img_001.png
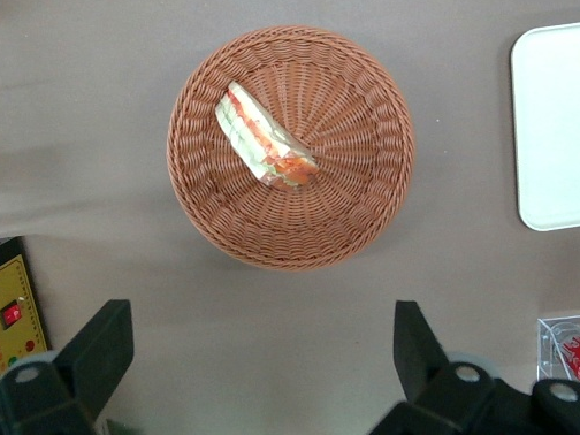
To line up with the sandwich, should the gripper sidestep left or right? left
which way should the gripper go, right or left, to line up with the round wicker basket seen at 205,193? left
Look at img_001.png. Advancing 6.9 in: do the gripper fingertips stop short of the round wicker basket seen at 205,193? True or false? true
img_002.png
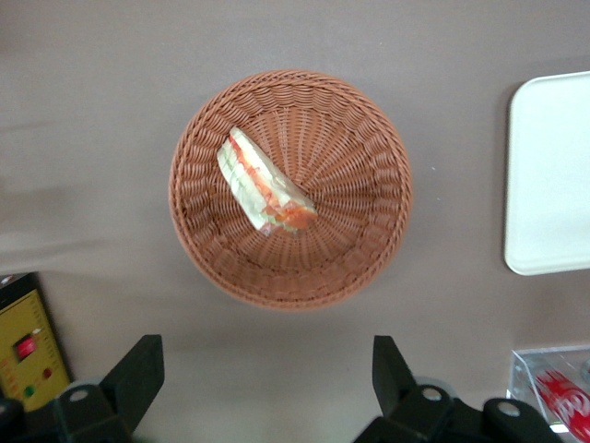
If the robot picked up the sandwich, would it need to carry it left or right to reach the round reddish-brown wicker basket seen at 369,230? right
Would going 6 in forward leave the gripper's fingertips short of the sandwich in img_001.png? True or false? true
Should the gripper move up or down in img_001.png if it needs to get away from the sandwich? down
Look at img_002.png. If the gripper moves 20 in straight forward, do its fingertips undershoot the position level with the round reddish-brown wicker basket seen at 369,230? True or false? false
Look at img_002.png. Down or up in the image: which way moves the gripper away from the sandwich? down
